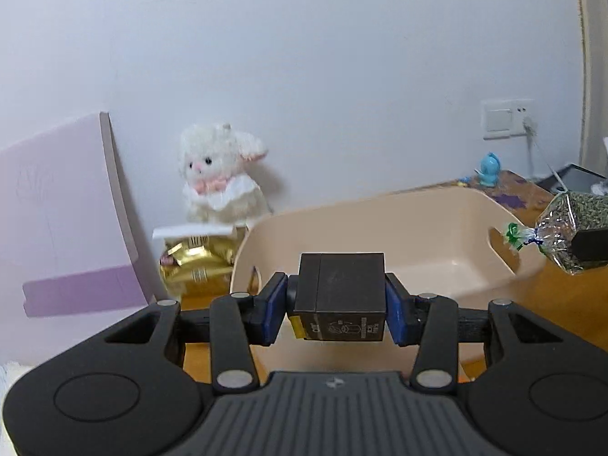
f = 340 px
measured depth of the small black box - 133 mm
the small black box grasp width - 35 mm
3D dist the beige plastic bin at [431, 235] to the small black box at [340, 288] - 353 mm
